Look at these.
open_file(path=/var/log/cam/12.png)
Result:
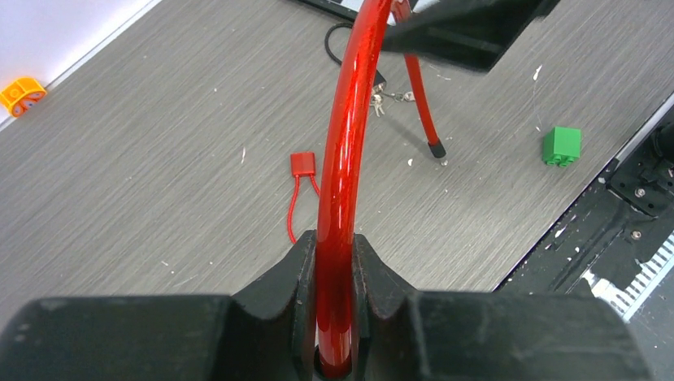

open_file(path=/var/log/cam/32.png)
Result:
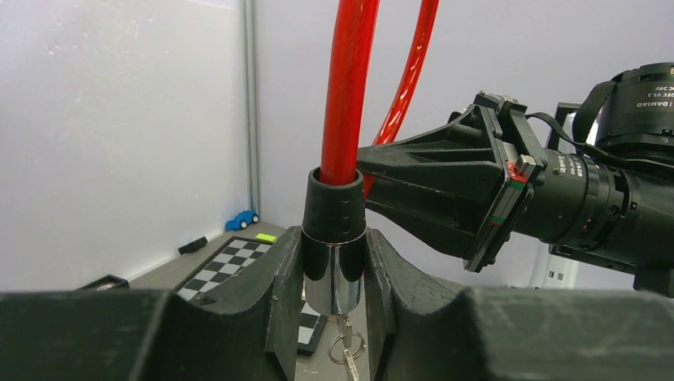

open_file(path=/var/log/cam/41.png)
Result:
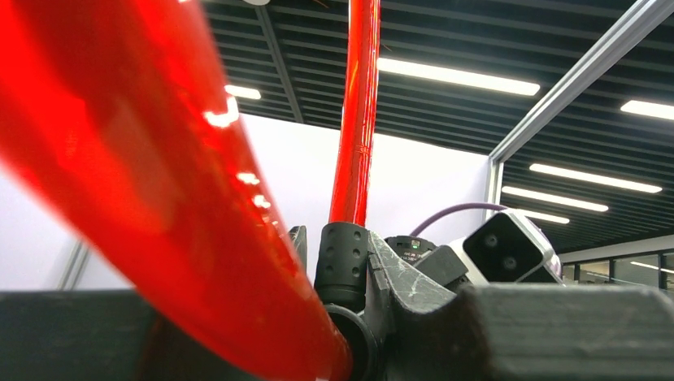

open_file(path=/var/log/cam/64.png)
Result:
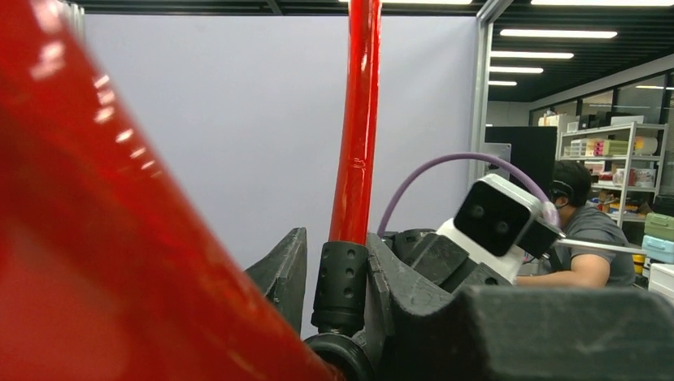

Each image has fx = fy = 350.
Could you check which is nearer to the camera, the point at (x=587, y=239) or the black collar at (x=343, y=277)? The black collar at (x=343, y=277)
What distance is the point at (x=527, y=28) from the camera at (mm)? About 3597 mm
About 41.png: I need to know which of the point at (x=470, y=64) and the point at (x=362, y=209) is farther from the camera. The point at (x=470, y=64)
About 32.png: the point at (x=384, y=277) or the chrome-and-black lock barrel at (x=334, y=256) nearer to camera The point at (x=384, y=277)
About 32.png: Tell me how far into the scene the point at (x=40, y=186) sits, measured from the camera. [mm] About 599 mm
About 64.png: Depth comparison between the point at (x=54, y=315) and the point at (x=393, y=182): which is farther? The point at (x=393, y=182)
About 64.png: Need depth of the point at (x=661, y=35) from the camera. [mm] About 3641 mm
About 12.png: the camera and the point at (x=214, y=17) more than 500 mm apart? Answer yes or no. Yes
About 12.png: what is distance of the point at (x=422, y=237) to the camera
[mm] About 465 mm
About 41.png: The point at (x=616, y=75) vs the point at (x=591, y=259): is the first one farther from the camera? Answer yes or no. No
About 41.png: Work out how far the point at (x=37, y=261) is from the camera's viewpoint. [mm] About 808 mm
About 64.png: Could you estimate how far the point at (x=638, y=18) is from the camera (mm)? About 3380 mm
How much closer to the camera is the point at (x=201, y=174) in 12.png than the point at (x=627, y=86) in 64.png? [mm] 3698 mm
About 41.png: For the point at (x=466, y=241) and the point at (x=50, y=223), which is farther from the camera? The point at (x=50, y=223)
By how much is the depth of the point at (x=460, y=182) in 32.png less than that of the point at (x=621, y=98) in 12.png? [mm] 310 mm
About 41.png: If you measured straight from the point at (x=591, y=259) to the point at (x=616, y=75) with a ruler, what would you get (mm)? About 3271 mm
